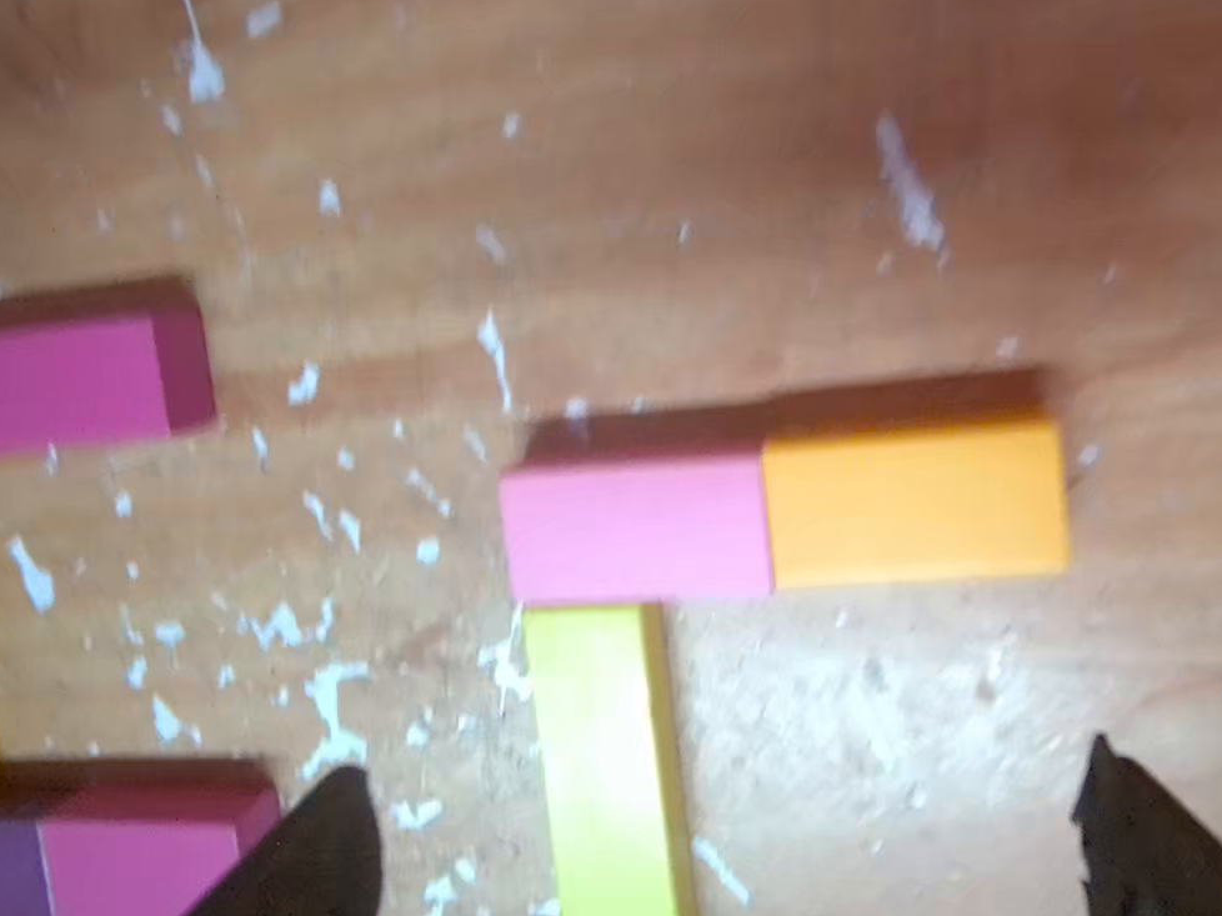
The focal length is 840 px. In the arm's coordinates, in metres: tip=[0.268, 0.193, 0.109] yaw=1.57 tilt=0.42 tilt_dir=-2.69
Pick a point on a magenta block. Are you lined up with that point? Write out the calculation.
Magenta block: pixel (101, 381)
Where the gripper would land: (814, 553)
Offset right in the image ~ -0.176 m
Offset up in the image ~ 0.028 m
Image right, in the arm's axes = (cos(yaw), sin(yaw)) = (cos(1.57), sin(1.57)) = (0.001, 1.000)
Image up, in the arm's axes = (-sin(yaw), cos(yaw)) = (-1.000, 0.001)
Move = offset right * image right + offset up * image up = -0.176 * (0.001, 1.000) + 0.028 * (-1.000, 0.001) = (-0.028, -0.176) m
Target = tip + move = (0.268, 0.193) + (-0.028, -0.176) = (0.240, 0.017) m
Length of the move = sqrt((-0.028)**2 + (-0.176)**2) = 0.178 m
Lined up (within 0.02 m)? 0.178 >= 0.02, so no
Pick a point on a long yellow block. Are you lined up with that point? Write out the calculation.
Long yellow block: pixel (926, 500)
Where the gripper would land: (814, 553)
Offset right in the image ~ 0.023 m
Offset up in the image ~ 0.012 m
Image right, in the arm's axes = (cos(yaw), sin(yaw)) = (cos(1.57), sin(1.57)) = (0.001, 1.000)
Image up, in the arm's axes = (-sin(yaw), cos(yaw)) = (-1.000, 0.001)
Move = offset right * image right + offset up * image up = 0.023 * (0.001, 1.000) + 0.012 * (-1.000, 0.001) = (-0.012, 0.023) m
Target = tip + move = (0.268, 0.193) + (-0.012, 0.023) = (0.256, 0.216) m
Length of the move = sqrt((-0.012)**2 + 0.023**2) = 0.026 m
Lined up (within 0.02 m)? 0.026 >= 0.02, so no
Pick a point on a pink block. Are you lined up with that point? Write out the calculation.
Pink block: pixel (635, 526)
Where the gripper would land: (814, 553)
Offset right in the image ~ -0.040 m
Offset up in the image ~ 0.003 m
Image right, in the arm's axes = (cos(yaw), sin(yaw)) = (cos(1.57), sin(1.57)) = (0.001, 1.000)
Image up, in the arm's axes = (-sin(yaw), cos(yaw)) = (-1.000, 0.001)
Move = offset right * image right + offset up * image up = -0.040 * (0.001, 1.000) + 0.003 * (-1.000, 0.001) = (-0.003, -0.040) m
Target = tip + move = (0.268, 0.193) + (-0.003, -0.040) = (0.265, 0.153) m
Length of the move = sqrt((-0.003)**2 + (-0.040)**2) = 0.040 m
Lined up (within 0.02 m)? 0.040 >= 0.02, so no
